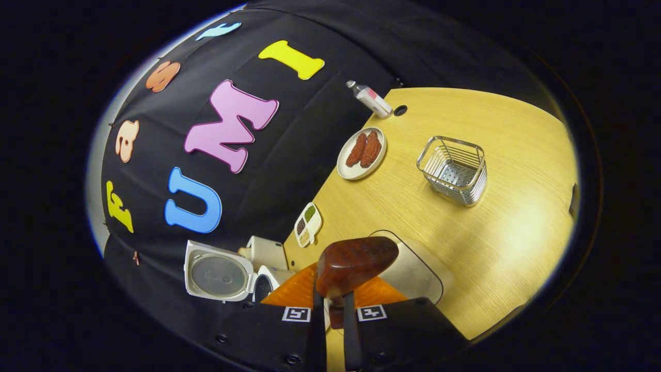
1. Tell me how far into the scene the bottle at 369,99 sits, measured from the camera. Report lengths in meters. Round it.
0.43
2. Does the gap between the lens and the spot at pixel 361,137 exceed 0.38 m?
Yes.
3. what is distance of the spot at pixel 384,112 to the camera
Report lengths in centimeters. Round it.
47
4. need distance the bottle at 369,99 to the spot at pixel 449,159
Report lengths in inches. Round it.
13
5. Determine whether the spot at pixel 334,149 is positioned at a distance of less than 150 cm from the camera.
Yes.
